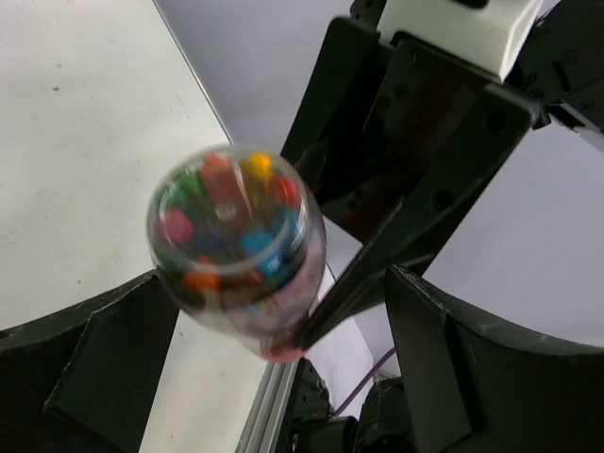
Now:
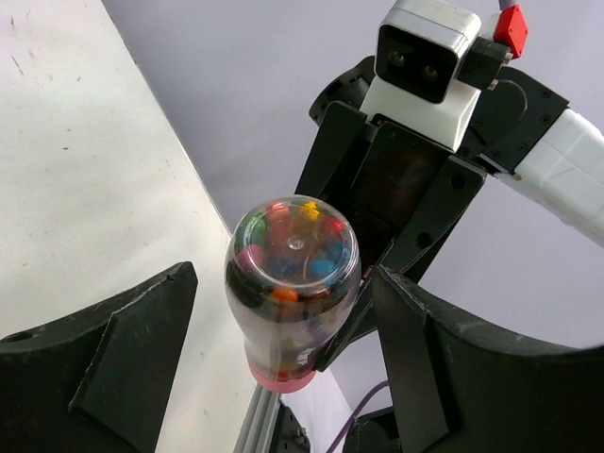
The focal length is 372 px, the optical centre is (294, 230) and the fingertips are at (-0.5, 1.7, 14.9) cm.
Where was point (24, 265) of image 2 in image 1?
[12, 233]
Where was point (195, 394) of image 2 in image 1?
[211, 356]
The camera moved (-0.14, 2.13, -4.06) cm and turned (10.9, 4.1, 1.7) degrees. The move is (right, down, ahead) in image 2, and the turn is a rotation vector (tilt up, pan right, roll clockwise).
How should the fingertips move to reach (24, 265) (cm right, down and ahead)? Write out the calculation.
Match in image 1: (12, 233)
Lens distortion: small
With the camera's turn undone = (12, 233) rotated by (-10.9, -4.1, -1.7) degrees = (-38, 317)
Parallax in x = -38 - 24 = -62 px
Pixels from centre = -38 - 294 = -332 px
Depth = (focal length × move right - pixels from centre × move ahead) / parallax = (372 × (-0.14) - (-332) × (-4.06)) / (-62) = (-52.08 - 1347.92) / (-62) = -1400 / (-62) = 22.6 cm
Right of the camera ≈ -16.7 cm
Down from the camera ≈ 2.2 cm
Offset = (right, down, depth) - fingertips = (-16.7, 2.2, 22.6) - (-0.5, 1.7, 14.9) = (-16.2, 0.5, 7.7) cm
Between the fingers? no
